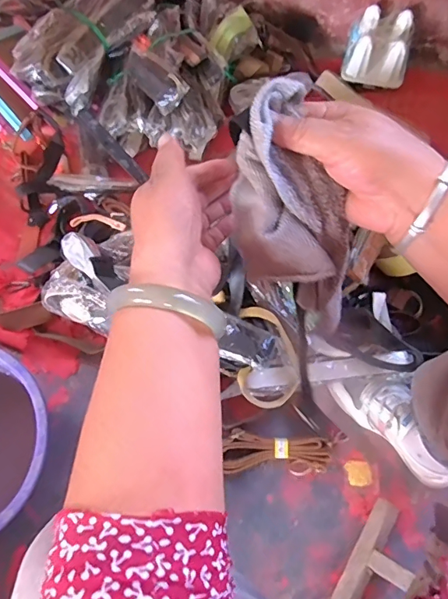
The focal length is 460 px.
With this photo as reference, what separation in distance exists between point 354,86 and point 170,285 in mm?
865

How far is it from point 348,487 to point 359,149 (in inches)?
24.25

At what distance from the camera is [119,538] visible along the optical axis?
0.742 feet

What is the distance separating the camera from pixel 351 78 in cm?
94.1

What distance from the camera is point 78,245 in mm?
748

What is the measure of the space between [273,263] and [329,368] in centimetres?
43.1

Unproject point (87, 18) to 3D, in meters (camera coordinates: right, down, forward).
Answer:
(-0.258, -0.531, 0.858)

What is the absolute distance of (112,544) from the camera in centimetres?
22.5

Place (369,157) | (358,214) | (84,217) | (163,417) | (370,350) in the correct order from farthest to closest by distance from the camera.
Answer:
(84,217)
(370,350)
(358,214)
(369,157)
(163,417)

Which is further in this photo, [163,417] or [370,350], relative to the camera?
[370,350]

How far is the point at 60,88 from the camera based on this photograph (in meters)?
0.83

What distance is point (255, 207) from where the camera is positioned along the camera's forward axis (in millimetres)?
302

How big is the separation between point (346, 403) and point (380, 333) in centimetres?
17.1

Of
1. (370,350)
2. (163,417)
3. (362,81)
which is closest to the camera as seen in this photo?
(163,417)

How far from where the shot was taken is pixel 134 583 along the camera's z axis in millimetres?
218

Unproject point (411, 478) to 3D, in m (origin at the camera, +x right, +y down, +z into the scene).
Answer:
(0.299, 0.284, 0.750)

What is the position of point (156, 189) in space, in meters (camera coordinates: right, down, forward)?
(-0.044, -0.072, 0.299)

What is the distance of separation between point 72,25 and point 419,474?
973mm

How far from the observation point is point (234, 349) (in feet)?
2.19

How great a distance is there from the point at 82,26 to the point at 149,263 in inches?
30.52

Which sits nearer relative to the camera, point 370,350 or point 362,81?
point 370,350

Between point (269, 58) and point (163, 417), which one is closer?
point (163, 417)

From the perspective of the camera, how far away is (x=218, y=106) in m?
0.88
